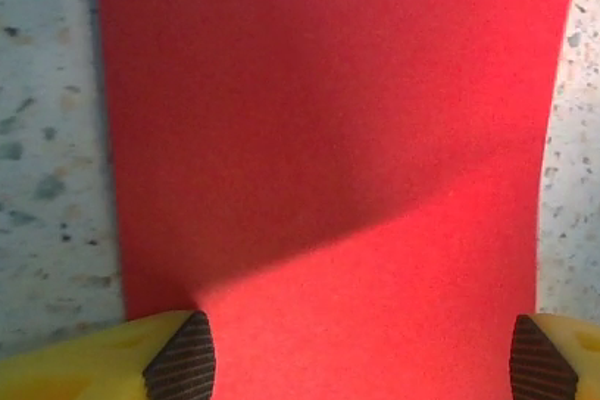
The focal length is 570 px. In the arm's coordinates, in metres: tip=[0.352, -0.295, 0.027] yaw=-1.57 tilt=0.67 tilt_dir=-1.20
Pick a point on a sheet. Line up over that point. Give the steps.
Sheet: pixel (322, 116)
Where the gripper would land: (313, 302)
Error right in the picture ≈ 0.002 m
Error up in the picture ≈ 0.034 m
Picture right, in the arm's axes = (cos(yaw), sin(yaw)) = (cos(-1.57), sin(-1.57)) = (0.001, -1.000)
Picture up, in the arm's axes = (-sin(yaw), cos(yaw)) = (1.000, 0.001)
Move = error right × picture right + error up × picture up = 0.002 × (0.001, -1.000) + 0.034 × (1.000, 0.001) = (0.034, -0.002) m
Goal = tip + move = (0.352, -0.295) + (0.034, -0.002) = (0.386, -0.297) m
Length of the move = √(0.034² + (-0.002)²) = 0.034 m
Lined up before the move (within 0.02 m)? 0.034 ≥ 0.02, so no
